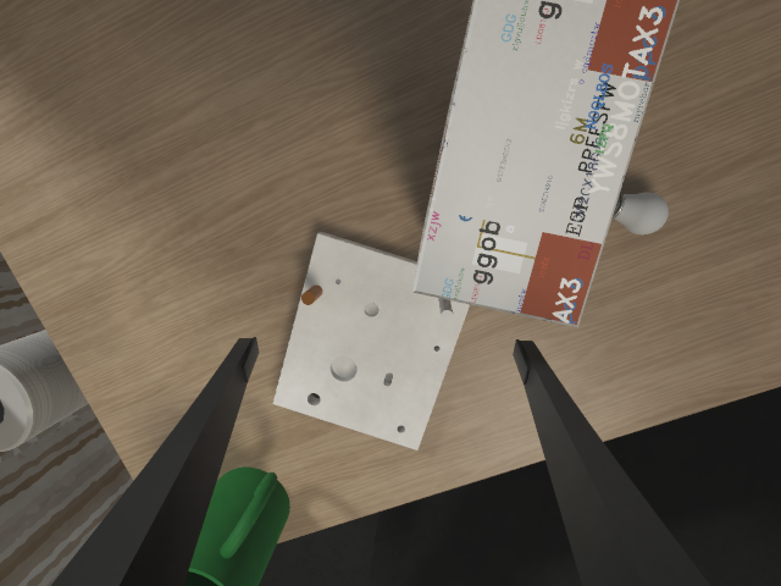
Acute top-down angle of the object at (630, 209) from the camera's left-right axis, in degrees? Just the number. 16
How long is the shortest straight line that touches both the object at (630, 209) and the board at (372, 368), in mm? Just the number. 93
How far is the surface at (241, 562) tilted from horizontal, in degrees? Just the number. 90
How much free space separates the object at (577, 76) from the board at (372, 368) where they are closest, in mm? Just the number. 25
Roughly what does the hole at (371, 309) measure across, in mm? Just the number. 11
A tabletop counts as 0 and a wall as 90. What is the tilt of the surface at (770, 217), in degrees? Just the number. 0
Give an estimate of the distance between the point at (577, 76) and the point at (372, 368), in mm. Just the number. 277
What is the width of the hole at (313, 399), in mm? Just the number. 11
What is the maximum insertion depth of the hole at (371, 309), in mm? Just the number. 5
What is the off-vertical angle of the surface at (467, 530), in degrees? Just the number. 0
